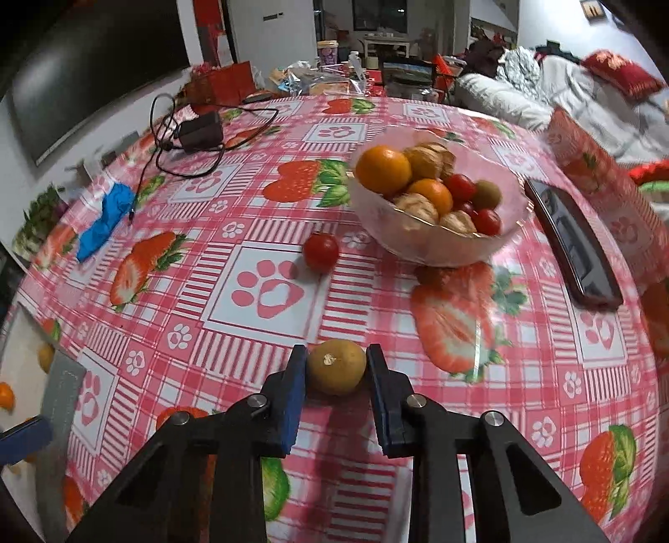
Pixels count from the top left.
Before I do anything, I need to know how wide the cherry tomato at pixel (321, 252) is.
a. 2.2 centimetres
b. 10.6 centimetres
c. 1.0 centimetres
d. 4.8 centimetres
a. 2.2 centimetres
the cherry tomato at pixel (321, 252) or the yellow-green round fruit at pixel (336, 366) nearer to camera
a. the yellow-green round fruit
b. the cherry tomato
a. the yellow-green round fruit
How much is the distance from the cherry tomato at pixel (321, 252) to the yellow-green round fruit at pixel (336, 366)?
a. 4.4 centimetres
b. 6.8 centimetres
b. 6.8 centimetres
